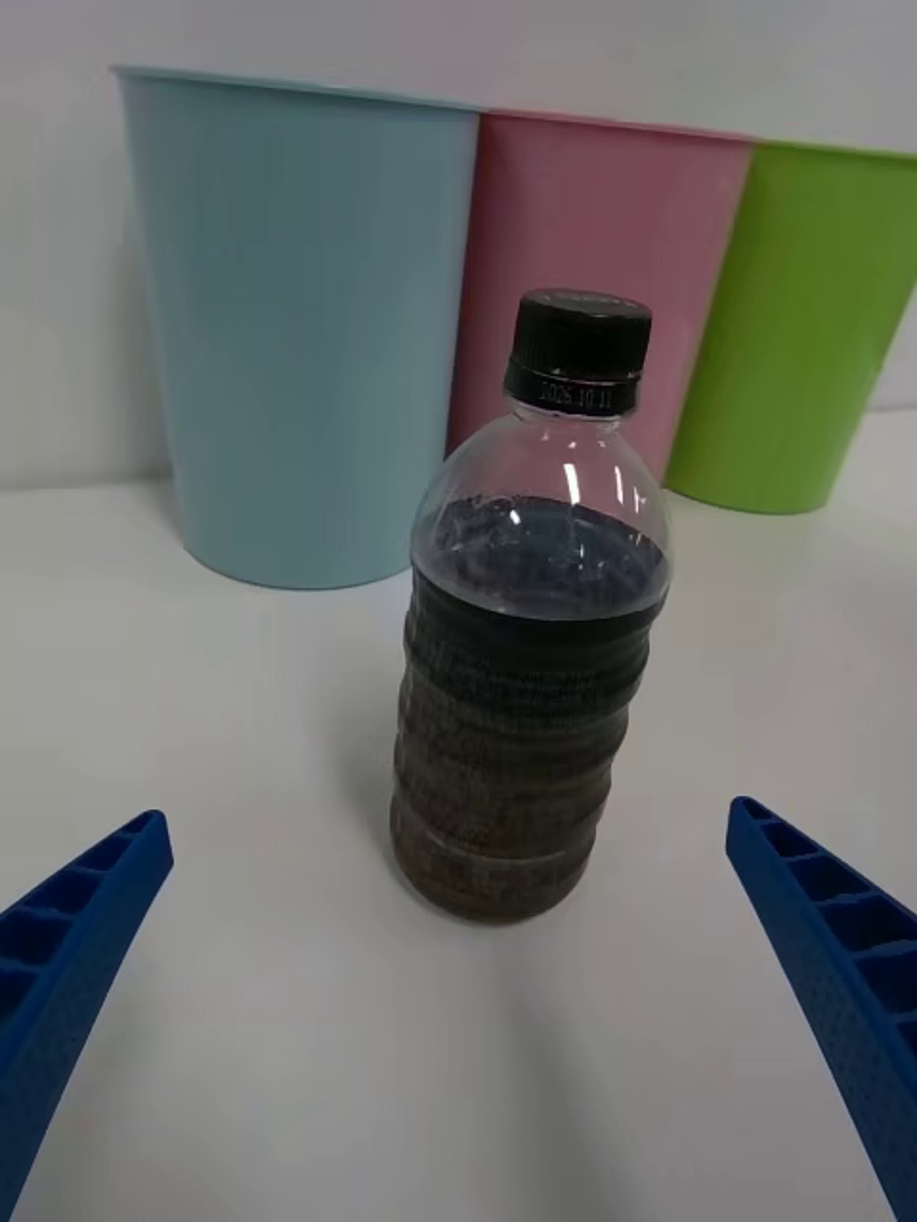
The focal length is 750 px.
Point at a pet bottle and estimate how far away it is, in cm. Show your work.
Position in the image: (530, 631)
Edge pixels: (412, 598), (656, 618)
Size in the image = sqrt((656 - 412)**2 + (618 - 598)**2) = 245 px
Physical size ~ 6.3 cm
Distance from the camera = focal length * physical size / size in the image = 750 * 6.3 / 245 = 19.3 cm
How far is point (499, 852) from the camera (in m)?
0.220
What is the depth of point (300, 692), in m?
0.334
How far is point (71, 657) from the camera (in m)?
0.340
